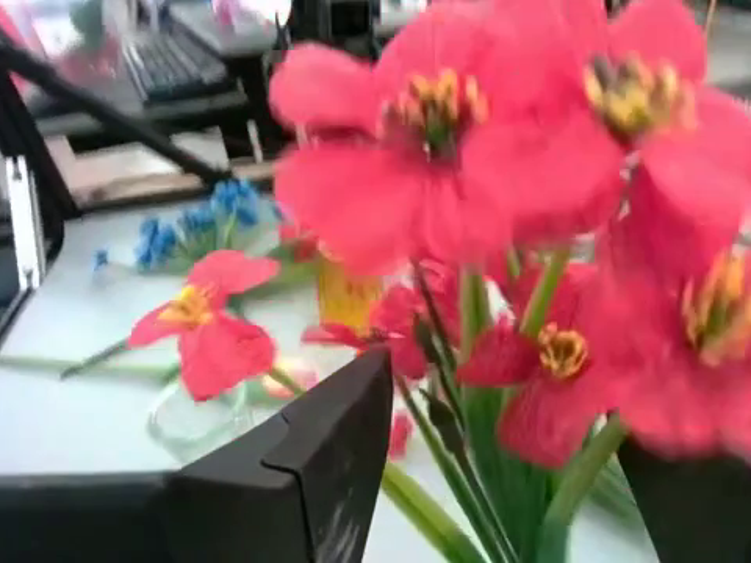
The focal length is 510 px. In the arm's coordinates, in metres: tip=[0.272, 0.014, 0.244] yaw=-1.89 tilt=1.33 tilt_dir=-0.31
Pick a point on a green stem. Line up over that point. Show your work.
Green stem: at (532, 321)
Going straight down, the gripper lands at: (499, 371)
Error right in the image ≈ 0.006 m
Error up in the image ≈ -0.008 m (measured parallel to the ground, though from here the point appears above the landing spot)
Image right, in the arm's axes = (cos(yaw), sin(yaw)) = (cos(-1.89), sin(-1.89)) = (-0.314, -0.949)
Image up, in the arm's axes = (-sin(yaw), cos(yaw)) = (0.949, -0.314)
Move = error right × image right + error up × image up = 0.006 × (-0.314, -0.949) + (-0.008) × (0.949, -0.314) = (-0.009, -0.003) m
Goal = tip + move = (0.272, 0.014) + (-0.009, -0.003) = (0.263, 0.011) m
Distance to move = √((-0.009)² + (-0.003)²) = 0.009 m
Lined up already (within 0.02 m)? 0.009 < 0.02, so yes
